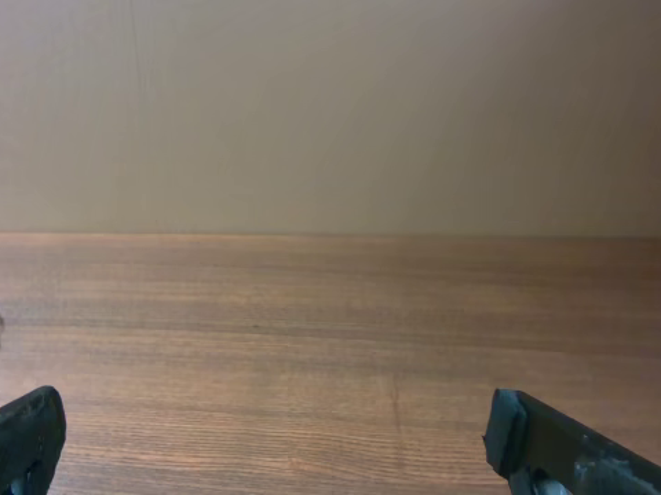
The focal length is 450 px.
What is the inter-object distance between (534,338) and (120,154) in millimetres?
537

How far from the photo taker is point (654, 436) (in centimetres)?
33.9

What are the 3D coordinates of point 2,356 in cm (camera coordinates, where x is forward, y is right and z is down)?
(37.3, -29.7, 10.0)

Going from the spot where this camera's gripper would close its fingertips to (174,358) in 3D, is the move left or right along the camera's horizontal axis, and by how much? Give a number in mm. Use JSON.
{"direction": "left", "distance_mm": 129}

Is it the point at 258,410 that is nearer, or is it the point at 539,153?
the point at 258,410

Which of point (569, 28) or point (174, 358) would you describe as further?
point (569, 28)

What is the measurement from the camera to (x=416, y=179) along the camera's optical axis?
611mm

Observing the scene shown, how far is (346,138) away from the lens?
58.1 centimetres

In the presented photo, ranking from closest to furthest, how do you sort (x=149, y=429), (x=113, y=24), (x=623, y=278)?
(x=149, y=429) < (x=113, y=24) < (x=623, y=278)

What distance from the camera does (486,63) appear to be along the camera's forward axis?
55.0 cm

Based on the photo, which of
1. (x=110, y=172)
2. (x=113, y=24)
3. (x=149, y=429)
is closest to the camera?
(x=149, y=429)

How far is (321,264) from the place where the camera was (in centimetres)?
55.6

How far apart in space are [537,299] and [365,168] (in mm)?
257

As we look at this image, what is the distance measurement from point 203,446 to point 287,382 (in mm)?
86

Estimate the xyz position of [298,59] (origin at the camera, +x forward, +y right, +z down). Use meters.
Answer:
(0.536, -0.040, -0.227)

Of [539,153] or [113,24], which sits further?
[539,153]

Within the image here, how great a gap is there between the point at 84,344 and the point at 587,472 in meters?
0.424

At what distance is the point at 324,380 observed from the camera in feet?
1.217

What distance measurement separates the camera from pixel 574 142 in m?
0.598

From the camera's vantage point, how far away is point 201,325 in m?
0.432

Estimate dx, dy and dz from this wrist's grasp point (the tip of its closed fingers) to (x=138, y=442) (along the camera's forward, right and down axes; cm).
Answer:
(20.9, -12.6, 10.4)

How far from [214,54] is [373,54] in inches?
7.56

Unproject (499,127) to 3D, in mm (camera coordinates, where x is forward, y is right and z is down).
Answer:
(585, 210, -152)

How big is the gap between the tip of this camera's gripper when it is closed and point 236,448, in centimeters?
24.2

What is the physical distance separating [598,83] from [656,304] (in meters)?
0.265

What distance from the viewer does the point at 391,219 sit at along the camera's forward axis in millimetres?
637

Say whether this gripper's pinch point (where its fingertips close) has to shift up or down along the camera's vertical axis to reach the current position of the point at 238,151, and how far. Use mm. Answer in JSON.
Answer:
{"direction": "up", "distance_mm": 161}
